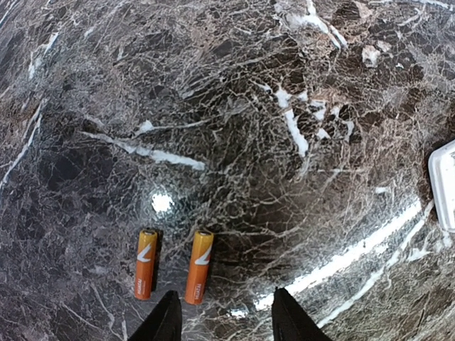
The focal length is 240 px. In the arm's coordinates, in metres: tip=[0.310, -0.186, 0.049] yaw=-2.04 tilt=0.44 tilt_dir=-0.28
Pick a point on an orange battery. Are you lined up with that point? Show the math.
Orange battery: at (202, 243)
Spot straight below the gripper: (232, 268)
Offset right in the image ≈ -0.015 m
Offset up in the image ≈ 0.018 m
Image right, in the arm's axes = (cos(yaw), sin(yaw)) = (cos(-2.04), sin(-2.04)) = (-0.452, -0.892)
Image up, in the arm's axes = (-sin(yaw), cos(yaw)) = (0.892, -0.452)
Move = offset right × image right + offset up × image up = -0.015 × (-0.452, -0.892) + 0.018 × (0.892, -0.452) = (0.023, 0.005) m
Target = tip + move = (0.310, -0.186) + (0.023, 0.005) = (0.333, -0.181) m
Length of the move = √(0.023² + 0.005²) = 0.024 m
Lined up (within 0.02 m)? 0.024 ≥ 0.02, so no
